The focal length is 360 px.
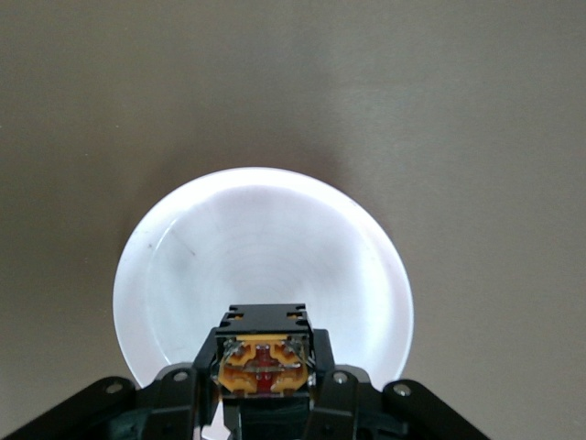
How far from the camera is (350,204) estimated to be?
20.1 centimetres

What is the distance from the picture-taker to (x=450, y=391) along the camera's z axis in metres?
0.236

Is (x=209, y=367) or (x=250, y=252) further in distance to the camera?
(x=250, y=252)

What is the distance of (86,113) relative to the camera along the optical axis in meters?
0.220

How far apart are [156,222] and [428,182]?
167 mm

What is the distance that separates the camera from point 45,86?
219 mm

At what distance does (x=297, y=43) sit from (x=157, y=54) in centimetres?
8.4

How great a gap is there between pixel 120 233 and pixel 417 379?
8.68 inches

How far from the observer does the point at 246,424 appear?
0.414 feet

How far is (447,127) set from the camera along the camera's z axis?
0.677 feet

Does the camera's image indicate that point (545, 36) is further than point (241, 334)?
Yes

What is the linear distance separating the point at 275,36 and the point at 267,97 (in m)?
0.035

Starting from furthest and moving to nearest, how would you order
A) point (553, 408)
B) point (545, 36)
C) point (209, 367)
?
1. point (553, 408)
2. point (545, 36)
3. point (209, 367)

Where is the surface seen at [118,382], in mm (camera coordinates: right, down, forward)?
(-57, 52, 113)

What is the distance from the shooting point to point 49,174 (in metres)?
0.229

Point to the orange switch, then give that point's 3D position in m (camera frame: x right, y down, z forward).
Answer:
(264, 362), at (-0.011, 0.052, 0.129)

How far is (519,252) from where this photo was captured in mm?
216

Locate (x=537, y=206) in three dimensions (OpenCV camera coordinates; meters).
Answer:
(0.145, -0.009, 0.210)

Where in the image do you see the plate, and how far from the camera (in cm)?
[265,247], 22.3 cm
